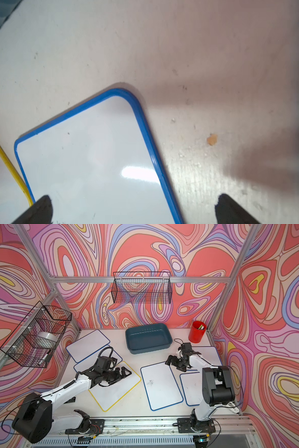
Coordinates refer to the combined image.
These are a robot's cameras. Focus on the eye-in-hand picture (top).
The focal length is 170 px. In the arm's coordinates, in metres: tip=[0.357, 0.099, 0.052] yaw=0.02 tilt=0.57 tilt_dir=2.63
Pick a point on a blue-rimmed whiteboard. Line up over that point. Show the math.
Blue-rimmed whiteboard: pixel (98, 161)
Spot straight below the gripper: (166, 165)
Gap right in the image ≈ -0.069 m
Gap up in the image ≈ -0.013 m (as if seen from straight overhead; perspective puts the point's pixel above the landing spot)
Image right, in the arm's axes = (cos(yaw), sin(yaw)) = (cos(0.02), sin(0.02)) = (1.000, 0.020)
Image up, in the arm's axes = (-sin(yaw), cos(yaw)) = (-0.020, 1.000)
Move = gap right × image right + gap up × image up = -0.069 × (1.000, 0.020) + (-0.013) × (-0.020, 1.000) = (-0.069, -0.014) m
Target = tip + move = (0.357, 0.099) + (-0.069, -0.014) = (0.288, 0.085) m
Distance to move = √((-0.069)² + (-0.014)²) = 0.070 m
Already lined up (within 0.02 m)? 0.070 ≥ 0.02, so no
